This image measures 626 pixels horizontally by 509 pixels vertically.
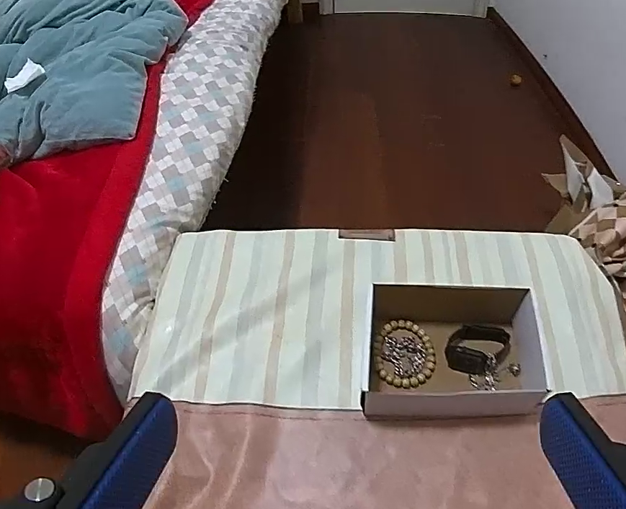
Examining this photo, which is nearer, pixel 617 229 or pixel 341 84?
pixel 617 229

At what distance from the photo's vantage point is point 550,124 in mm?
1425

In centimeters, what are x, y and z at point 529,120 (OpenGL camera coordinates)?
(79.1, 50.6, -144.0)

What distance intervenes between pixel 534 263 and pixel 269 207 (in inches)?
32.89

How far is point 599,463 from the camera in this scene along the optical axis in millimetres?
71

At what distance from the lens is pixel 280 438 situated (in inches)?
16.26

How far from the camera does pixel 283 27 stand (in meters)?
2.057

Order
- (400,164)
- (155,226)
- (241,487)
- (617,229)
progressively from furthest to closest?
1. (400,164)
2. (617,229)
3. (155,226)
4. (241,487)

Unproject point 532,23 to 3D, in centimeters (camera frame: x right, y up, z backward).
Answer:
(93.0, 102.4, -156.4)

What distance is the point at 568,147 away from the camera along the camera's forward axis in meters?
0.965

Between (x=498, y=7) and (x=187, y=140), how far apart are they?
200.0 cm

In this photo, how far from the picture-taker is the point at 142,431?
9.4cm

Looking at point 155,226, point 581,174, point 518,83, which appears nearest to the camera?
point 155,226

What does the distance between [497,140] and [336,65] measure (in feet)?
2.525

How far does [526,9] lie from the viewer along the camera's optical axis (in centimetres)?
159.9

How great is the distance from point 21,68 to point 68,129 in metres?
0.295

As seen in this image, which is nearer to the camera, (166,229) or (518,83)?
(166,229)

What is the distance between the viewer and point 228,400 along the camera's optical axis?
1.450 feet

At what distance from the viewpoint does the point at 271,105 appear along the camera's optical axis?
1576 millimetres

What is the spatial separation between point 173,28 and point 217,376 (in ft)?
2.595

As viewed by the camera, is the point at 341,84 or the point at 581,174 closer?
the point at 581,174

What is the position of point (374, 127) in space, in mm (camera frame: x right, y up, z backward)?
(202, 431, -1443)

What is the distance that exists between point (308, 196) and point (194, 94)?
530 mm
